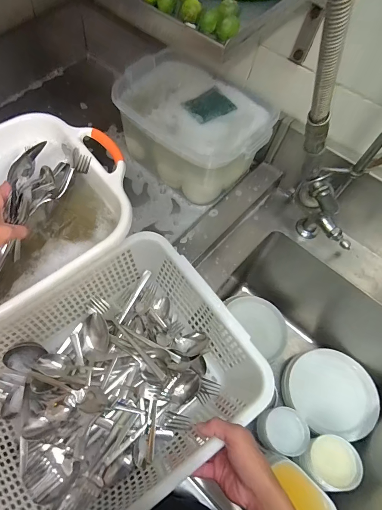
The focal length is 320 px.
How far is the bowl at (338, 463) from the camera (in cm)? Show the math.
Opposite edges: (335, 435), (335, 492)
True size ≈ 12.9 cm
Size in the image = 492 − 435 = 57 px
Distance = focal length × true size / size in the image = 320 × 12.9 / 57 = 72.4 cm
